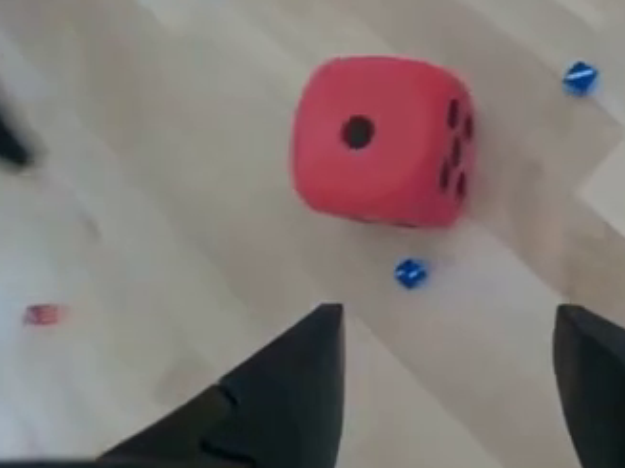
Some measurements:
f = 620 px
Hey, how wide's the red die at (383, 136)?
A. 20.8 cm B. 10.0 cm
B
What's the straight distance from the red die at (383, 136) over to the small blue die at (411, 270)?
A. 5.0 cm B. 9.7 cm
B
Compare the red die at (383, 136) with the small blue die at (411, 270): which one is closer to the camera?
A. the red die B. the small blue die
A
